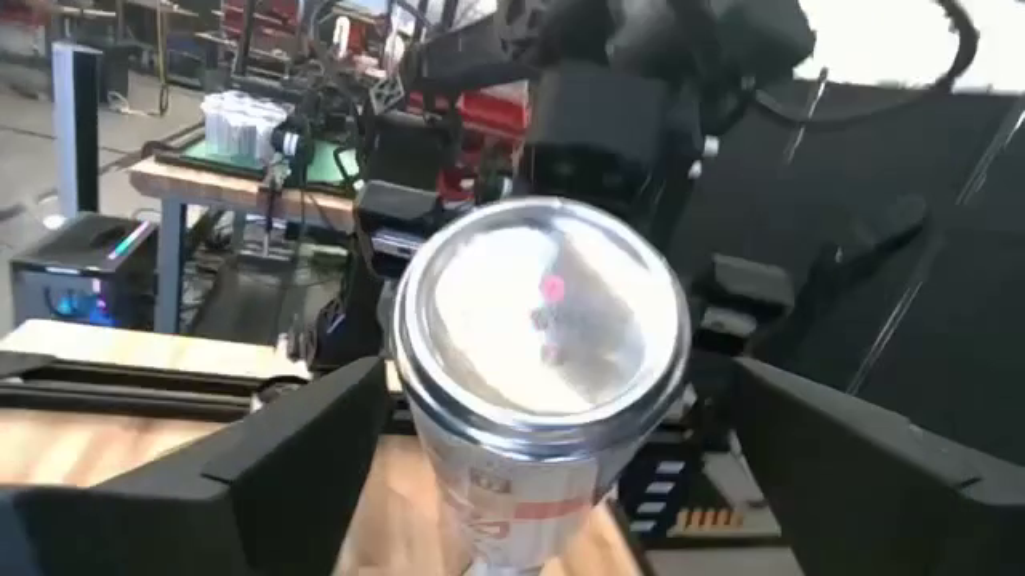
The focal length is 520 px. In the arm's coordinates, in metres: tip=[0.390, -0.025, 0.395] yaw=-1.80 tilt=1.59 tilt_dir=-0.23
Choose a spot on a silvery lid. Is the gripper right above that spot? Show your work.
Silvery lid: at (545, 327)
Where the gripper would land: (563, 382)
Gap right in the image ≈ -0.007 m
Gap up in the image ≈ -0.004 m
Image right, in the arm's axes = (cos(yaw), sin(yaw)) = (cos(-1.80), sin(-1.80)) = (-0.227, -0.974)
Image up, in the arm's axes = (-sin(yaw), cos(yaw)) = (0.974, -0.227)
Move = gap right * image right + gap up * image up = -0.007 * (-0.227, -0.974) + (-0.004) * (0.974, -0.227) = (-0.002, 0.008) m
New position = tip + move = (0.390, -0.025) + (-0.002, 0.008) = (0.388, -0.017) m
Length of the move = sqrt((-0.002)^2 + 0.008^2) = 0.008 m
Lined up (within 0.02 m)? 0.008 < 0.02, so yes
